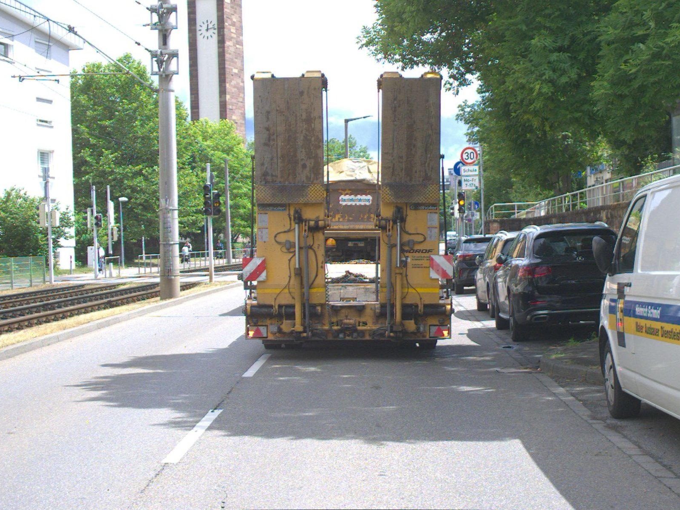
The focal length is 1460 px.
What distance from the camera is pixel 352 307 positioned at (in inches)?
696

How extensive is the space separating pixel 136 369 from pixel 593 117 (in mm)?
6468

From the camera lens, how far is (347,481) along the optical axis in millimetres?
9248

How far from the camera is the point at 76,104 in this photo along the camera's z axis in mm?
78781

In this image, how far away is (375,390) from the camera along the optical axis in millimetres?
14738

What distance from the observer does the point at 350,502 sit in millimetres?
8470

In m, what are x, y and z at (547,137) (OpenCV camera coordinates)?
(2.40, -1.35, 16.81)

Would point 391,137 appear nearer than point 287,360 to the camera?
Yes

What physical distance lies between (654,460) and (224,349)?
10.9 meters

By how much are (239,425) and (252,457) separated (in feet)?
5.62

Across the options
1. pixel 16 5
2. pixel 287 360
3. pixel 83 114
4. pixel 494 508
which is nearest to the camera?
pixel 494 508

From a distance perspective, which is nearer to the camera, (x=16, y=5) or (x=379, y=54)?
(x=379, y=54)

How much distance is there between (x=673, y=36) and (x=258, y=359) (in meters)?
7.73

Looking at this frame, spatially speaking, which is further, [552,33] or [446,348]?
[446,348]

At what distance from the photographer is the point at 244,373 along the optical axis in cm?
1678

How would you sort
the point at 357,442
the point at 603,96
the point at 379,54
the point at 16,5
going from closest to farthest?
the point at 357,442 → the point at 603,96 → the point at 379,54 → the point at 16,5

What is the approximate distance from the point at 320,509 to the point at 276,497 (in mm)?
440

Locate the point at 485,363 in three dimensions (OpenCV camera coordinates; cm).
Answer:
(179, 131, 1784)

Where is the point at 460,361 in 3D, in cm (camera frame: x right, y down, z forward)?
(146, 129, 1768)

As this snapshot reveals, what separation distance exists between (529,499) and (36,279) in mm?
44635

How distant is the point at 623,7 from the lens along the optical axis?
45.6ft

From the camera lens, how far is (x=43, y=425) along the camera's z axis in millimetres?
12066

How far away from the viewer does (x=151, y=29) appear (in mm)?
37227
